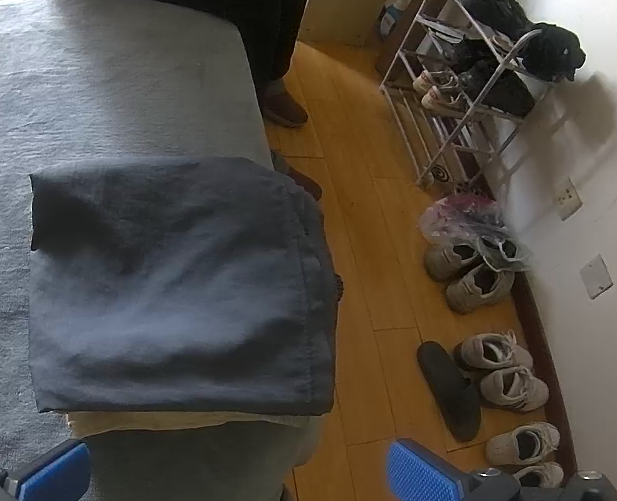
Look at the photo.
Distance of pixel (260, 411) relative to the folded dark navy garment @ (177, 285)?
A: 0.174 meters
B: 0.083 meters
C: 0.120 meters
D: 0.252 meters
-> C
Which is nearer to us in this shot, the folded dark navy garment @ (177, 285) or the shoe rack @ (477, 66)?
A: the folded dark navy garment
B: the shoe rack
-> A
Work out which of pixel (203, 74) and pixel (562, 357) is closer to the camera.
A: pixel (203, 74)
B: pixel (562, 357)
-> A
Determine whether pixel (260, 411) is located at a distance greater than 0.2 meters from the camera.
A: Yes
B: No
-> A
